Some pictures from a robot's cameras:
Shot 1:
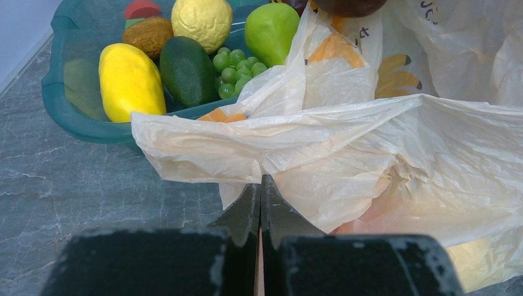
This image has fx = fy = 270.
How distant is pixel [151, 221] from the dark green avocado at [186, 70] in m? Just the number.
0.151
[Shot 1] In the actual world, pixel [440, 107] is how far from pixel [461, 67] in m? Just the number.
0.078
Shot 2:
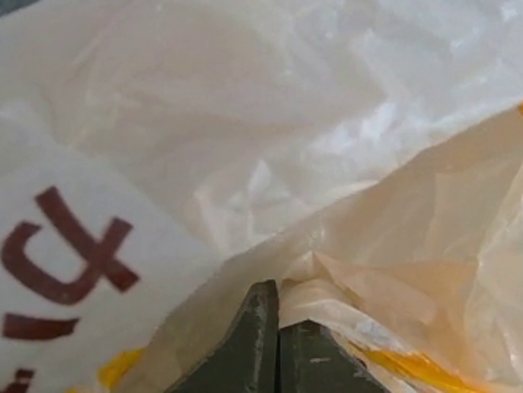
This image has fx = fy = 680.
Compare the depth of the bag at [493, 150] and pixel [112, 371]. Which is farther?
bag at [493, 150]
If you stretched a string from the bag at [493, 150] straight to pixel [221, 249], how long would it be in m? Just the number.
0.054
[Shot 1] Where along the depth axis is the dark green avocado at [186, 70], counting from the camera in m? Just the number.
0.272
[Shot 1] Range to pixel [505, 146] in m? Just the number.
0.147
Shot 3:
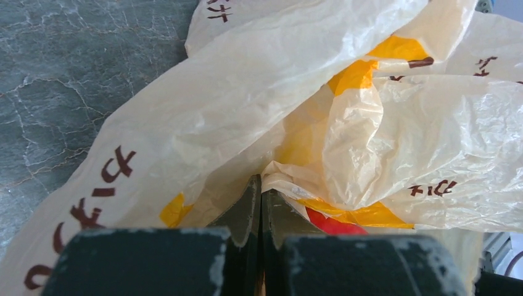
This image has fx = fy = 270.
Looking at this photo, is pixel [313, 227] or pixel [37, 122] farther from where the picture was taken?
pixel [37, 122]
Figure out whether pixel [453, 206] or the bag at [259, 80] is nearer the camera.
bag at [259, 80]
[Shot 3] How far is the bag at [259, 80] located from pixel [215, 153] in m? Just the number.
0.033
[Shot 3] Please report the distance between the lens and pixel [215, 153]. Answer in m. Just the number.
0.101
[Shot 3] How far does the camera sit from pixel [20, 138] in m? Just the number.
0.116
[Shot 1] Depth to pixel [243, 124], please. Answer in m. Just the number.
0.144
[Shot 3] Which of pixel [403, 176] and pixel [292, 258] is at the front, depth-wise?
pixel [292, 258]
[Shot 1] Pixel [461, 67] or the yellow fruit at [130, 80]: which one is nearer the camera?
pixel [461, 67]
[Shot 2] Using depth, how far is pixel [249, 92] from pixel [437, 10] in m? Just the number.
0.032
